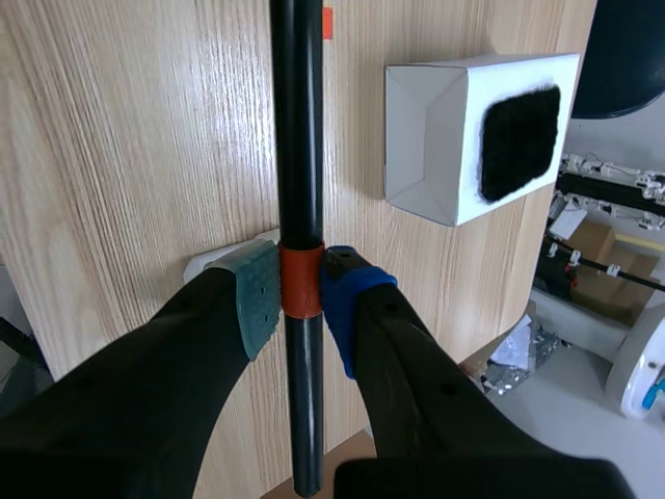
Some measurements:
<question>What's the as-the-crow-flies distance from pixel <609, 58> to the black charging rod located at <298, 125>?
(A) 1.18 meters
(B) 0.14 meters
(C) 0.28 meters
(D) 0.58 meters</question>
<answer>(D) 0.58 meters</answer>
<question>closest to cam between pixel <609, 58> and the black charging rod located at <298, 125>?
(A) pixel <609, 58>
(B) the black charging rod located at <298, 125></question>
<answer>(B) the black charging rod located at <298, 125></answer>
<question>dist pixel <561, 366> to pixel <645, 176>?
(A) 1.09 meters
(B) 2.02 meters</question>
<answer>(A) 1.09 meters</answer>
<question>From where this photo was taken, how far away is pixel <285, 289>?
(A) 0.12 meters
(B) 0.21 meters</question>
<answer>(A) 0.12 meters</answer>
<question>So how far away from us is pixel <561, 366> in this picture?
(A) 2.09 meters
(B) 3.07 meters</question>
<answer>(A) 2.09 meters</answer>
